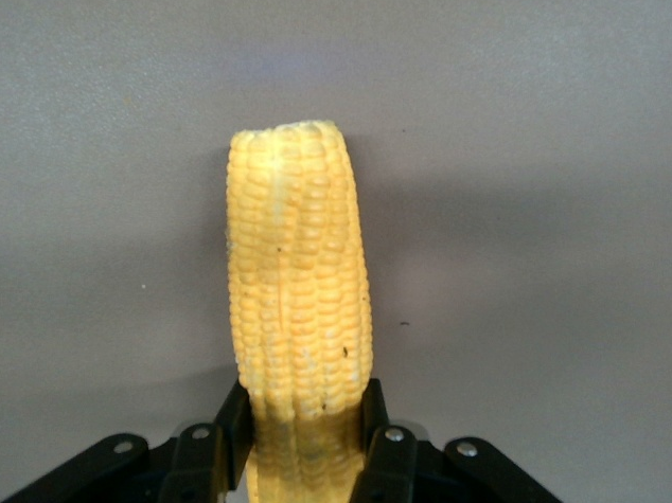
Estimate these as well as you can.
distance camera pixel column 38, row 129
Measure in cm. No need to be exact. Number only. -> 14
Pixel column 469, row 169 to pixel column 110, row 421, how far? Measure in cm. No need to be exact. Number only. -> 18
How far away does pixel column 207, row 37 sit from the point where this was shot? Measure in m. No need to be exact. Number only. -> 0.14
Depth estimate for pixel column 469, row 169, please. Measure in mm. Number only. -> 161
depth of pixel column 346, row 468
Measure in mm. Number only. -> 138
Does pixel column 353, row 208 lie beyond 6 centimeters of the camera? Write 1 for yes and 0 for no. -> 1
